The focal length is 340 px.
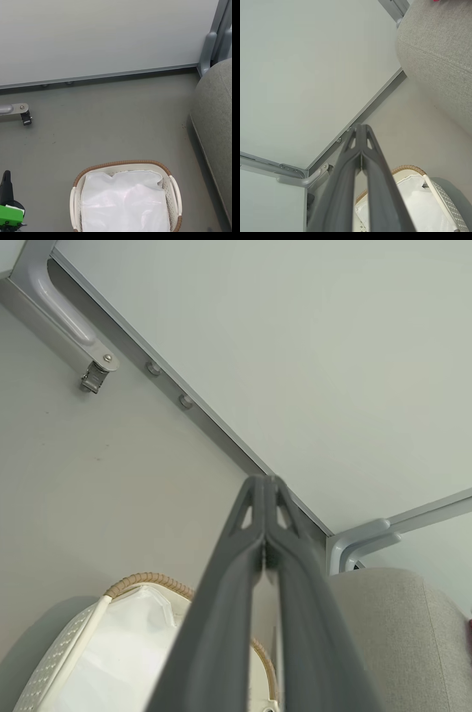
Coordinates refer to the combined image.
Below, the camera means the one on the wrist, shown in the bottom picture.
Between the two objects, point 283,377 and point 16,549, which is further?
point 283,377

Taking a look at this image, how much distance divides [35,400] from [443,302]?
2.283 ft

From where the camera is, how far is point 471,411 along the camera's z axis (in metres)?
0.63

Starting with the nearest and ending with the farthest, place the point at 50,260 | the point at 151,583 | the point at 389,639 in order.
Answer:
the point at 151,583 < the point at 389,639 < the point at 50,260

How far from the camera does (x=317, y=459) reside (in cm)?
79.0

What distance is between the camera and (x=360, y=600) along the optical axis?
624 mm

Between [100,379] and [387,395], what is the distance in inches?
21.70

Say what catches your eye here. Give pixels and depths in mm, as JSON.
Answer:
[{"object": "seat", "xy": [398, 636], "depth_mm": 538}]

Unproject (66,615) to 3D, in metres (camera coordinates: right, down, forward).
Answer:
(-0.230, 0.189, 0.461)

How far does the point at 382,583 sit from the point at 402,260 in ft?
1.86

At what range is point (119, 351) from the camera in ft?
2.42

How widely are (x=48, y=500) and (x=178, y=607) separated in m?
0.25

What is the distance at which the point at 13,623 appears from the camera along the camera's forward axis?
0.42m

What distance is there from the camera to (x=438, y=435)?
68.2 cm

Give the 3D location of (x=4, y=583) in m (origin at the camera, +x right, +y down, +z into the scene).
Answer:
(-0.289, 0.135, 0.426)

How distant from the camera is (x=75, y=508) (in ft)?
1.74

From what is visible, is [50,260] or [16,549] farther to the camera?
[50,260]

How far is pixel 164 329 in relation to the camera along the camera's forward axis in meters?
0.66
